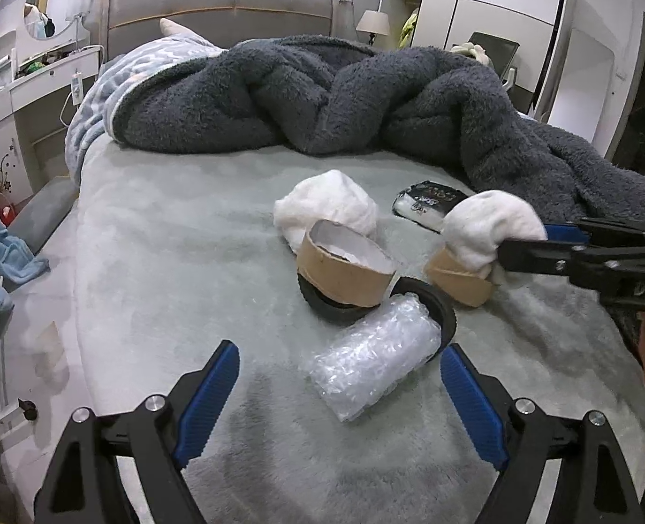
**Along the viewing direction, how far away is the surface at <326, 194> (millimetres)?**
The surface at <326, 194> sits about 174mm away.

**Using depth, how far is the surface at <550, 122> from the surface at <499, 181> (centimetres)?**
I get 212.2cm.

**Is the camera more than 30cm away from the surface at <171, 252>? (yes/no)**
no

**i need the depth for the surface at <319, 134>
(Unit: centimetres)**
Estimated at 31.5cm.

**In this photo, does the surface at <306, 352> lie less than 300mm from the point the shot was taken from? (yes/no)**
yes

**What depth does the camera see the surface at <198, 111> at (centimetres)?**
It's 26.7cm away.

